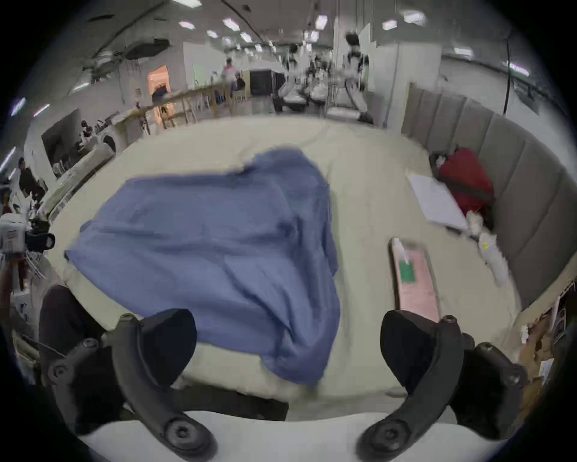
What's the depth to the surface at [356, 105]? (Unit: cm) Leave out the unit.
182.1
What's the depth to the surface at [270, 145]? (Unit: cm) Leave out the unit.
50.8
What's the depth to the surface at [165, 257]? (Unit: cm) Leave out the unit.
21.7
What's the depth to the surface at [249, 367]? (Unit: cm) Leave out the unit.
14.4
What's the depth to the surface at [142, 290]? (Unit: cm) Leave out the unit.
16.0
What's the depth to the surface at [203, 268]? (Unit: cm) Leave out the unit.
20.7
